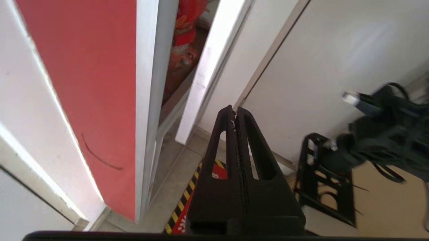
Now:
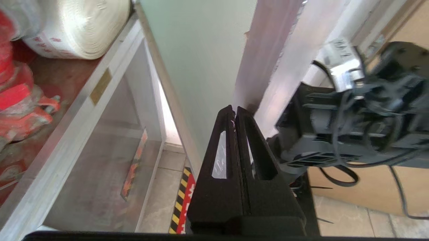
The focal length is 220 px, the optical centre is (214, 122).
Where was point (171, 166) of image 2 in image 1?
[195, 149]
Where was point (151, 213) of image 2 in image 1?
[168, 183]
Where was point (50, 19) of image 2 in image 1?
out of view
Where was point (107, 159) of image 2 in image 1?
hidden
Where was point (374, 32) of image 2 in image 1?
out of view
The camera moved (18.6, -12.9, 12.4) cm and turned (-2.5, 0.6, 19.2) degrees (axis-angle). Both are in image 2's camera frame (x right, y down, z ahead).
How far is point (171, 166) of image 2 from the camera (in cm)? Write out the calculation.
In image 1: (195, 149)
Lens distortion: small
Without the rotation = (195, 149) rotated by (2.5, -0.6, -19.2) degrees = (201, 145)
Disparity in x = 201 − 171 = 30 px
Pixels from centre = 201 − 214 = -13 px
Depth = (focal length × move right − pixels from centre × move ahead) ÷ disparity = (220 × 18.6 − (-13) × 12.4) ÷ 30 = (4092 − (-161.2)) ÷ 30 = 4253.2 ÷ 30 = 141.8 cm
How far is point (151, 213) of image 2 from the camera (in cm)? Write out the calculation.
In image 1: (168, 183)
Lens distortion: small
Without the rotation = (168, 183) rotated by (2.5, -0.6, -19.2) degrees = (187, 185)
Disparity in x = 187 − 151 = 36 px
Pixels from centre = 187 − 214 = -27 px
Depth = (focal length × move right − pixels from centre × move ahead) ÷ disparity = (220 × 18.6 − (-27) × 12.4) ÷ 36 = (4092 − (-334.8)) ÷ 36 = 4426.8 ÷ 36 = 123.0 cm
